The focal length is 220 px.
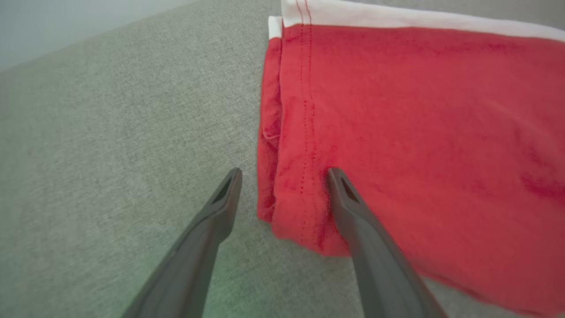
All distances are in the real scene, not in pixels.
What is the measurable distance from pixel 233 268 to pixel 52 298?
90mm

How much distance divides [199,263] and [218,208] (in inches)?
0.89

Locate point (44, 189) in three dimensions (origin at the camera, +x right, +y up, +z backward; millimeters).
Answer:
(-129, -11, -109)

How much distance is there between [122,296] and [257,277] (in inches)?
2.53

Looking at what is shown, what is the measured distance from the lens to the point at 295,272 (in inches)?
4.23

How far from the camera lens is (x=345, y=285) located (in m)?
0.105

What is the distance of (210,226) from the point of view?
78 millimetres

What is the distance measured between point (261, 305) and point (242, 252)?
0.027 metres

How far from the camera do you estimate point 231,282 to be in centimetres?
10.5

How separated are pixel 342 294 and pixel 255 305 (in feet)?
0.141

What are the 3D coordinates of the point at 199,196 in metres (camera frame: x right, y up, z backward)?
(-0.046, -0.015, -0.119)

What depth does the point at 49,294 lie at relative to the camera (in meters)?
0.098

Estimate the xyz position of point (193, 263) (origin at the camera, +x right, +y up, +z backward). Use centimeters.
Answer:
(-2.7, -2.9, -6.6)

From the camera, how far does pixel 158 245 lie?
4.23 inches

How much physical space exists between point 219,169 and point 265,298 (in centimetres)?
7.2

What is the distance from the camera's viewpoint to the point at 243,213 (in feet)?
0.383

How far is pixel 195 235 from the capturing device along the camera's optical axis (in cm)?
7.3

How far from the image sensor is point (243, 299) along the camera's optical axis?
10.3 centimetres
